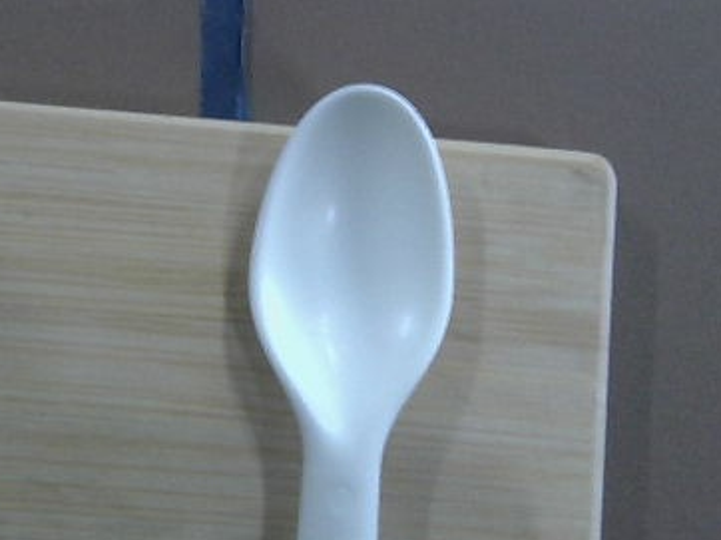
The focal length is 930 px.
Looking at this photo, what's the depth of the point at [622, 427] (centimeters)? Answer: Estimated at 18.2cm.
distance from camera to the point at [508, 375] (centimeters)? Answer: Roughly 16.7cm from the viewpoint.
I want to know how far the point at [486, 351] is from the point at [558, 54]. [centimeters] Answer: Around 6.2cm, point to point.
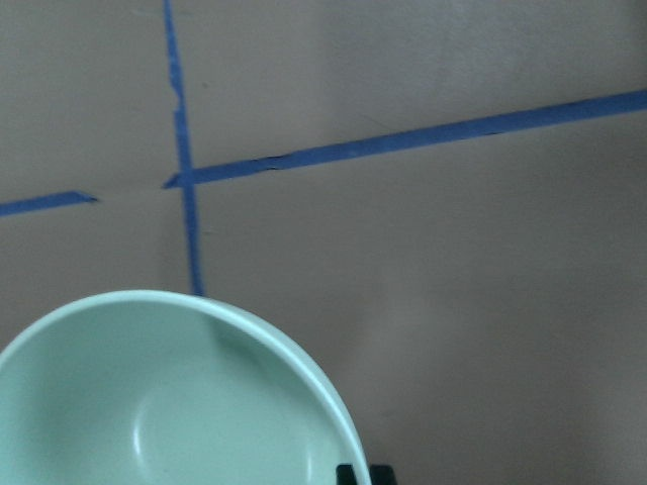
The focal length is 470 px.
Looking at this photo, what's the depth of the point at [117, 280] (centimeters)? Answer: Estimated at 32.3cm.
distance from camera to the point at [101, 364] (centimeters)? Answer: Roughly 18.4cm from the viewpoint.
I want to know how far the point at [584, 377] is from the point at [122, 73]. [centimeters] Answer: Around 33.9cm, point to point.
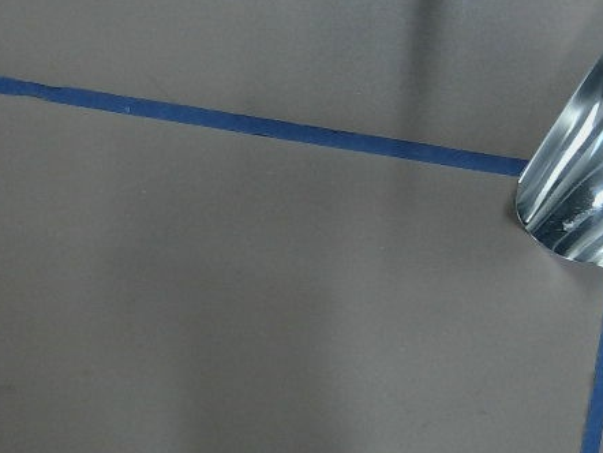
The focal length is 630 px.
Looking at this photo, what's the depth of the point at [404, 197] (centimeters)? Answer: Estimated at 35.1cm.
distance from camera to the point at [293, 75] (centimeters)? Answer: Roughly 35.6cm from the viewpoint.
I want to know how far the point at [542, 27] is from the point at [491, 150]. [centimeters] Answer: Around 7.4cm, point to point.
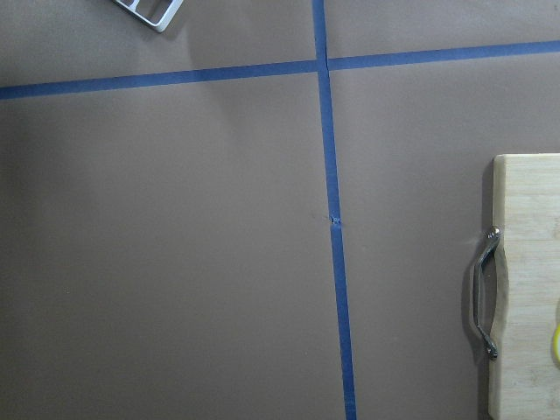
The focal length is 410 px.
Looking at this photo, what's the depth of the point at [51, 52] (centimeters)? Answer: Estimated at 33.7cm.
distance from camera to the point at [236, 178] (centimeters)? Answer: Roughly 35.0cm from the viewpoint.
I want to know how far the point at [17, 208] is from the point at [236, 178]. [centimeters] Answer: Around 18.8cm, point to point.
